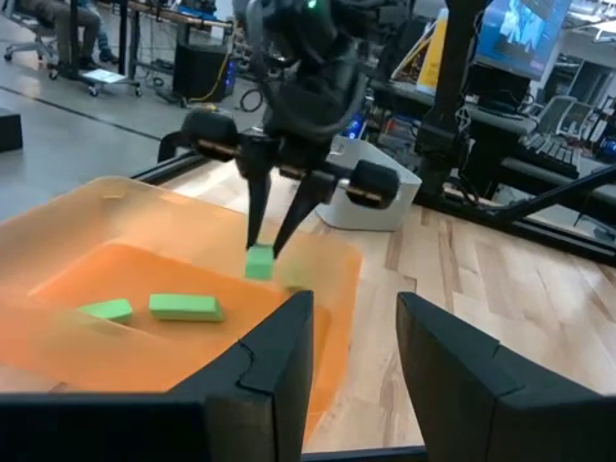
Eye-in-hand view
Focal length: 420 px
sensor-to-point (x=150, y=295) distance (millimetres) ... 329
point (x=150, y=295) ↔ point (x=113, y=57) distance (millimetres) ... 3712
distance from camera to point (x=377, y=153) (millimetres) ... 644
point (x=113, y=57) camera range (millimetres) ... 3411
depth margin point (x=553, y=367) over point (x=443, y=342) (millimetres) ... 308
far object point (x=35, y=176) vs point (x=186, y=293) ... point (x=35, y=176)
